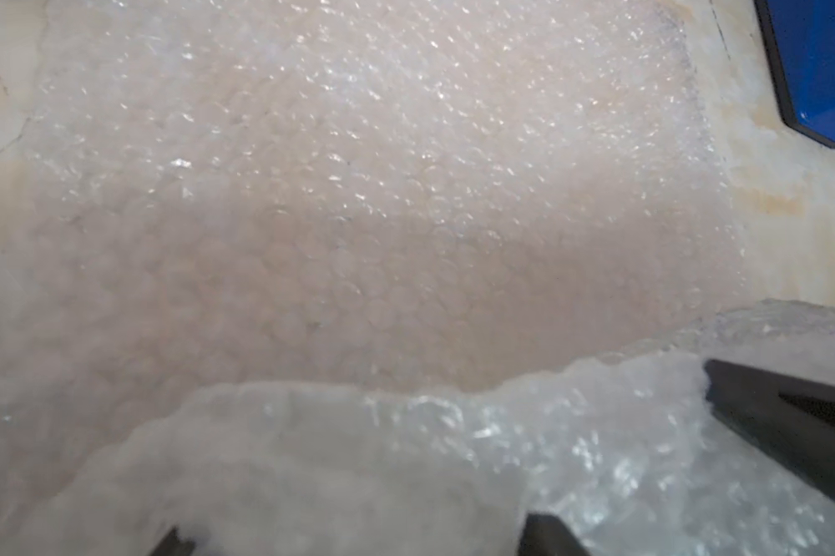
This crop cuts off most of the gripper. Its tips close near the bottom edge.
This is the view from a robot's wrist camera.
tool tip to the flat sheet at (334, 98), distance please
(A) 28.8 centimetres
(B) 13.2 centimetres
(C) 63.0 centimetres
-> B
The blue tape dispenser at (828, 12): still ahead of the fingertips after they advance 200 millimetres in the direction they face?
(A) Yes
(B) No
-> A
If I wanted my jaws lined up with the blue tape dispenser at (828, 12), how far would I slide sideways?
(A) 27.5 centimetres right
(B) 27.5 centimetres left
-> A
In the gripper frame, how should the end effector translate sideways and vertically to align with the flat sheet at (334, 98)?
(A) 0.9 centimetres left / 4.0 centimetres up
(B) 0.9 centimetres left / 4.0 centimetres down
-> A
